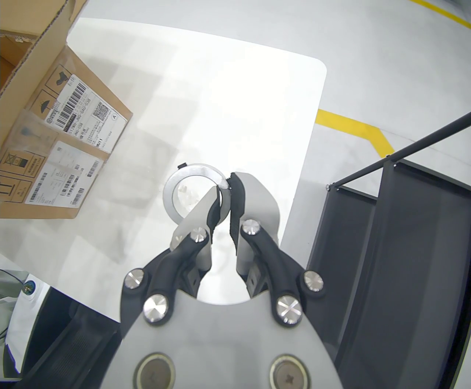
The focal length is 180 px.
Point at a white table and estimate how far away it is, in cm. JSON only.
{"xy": [220, 92], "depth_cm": 34.4}
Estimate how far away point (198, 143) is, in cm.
33.2
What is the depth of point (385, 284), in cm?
45.0
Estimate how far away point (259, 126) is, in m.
0.329
